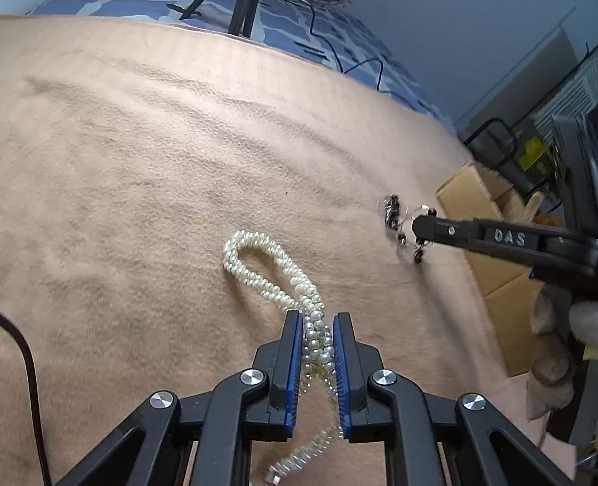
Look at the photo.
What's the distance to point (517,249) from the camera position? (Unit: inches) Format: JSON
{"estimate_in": 5}
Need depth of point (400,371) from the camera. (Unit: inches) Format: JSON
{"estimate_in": 7}
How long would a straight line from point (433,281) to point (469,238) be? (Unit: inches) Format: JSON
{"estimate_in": 4}
